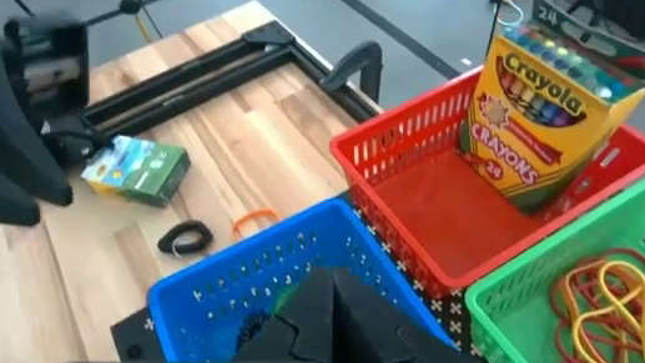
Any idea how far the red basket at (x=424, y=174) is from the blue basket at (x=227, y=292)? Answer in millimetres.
165 millimetres
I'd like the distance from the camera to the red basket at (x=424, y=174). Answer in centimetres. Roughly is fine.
29 centimetres
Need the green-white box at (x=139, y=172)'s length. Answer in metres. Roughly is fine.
0.11 metres
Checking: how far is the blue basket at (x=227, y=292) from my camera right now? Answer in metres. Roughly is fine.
0.22 metres
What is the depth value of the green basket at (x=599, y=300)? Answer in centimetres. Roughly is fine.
22 centimetres
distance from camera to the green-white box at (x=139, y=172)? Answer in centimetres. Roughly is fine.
47 centimetres
